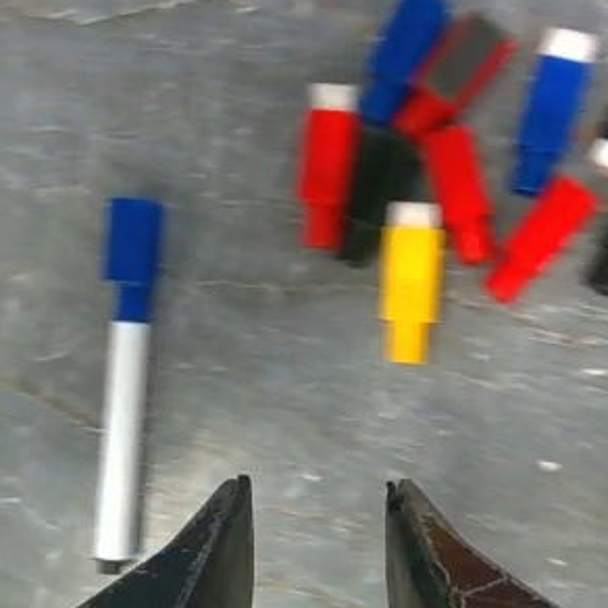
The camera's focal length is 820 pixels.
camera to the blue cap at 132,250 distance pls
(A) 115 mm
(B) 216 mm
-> (B) 216 mm
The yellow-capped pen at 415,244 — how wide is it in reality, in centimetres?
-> 1.5 cm
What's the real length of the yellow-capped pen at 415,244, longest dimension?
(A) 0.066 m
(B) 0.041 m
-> (B) 0.041 m
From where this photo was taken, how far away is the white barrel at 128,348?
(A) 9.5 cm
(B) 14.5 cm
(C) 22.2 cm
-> (C) 22.2 cm
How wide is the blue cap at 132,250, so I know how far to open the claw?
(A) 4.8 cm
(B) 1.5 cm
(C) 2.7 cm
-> (B) 1.5 cm
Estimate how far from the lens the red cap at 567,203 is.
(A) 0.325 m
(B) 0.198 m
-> (B) 0.198 m
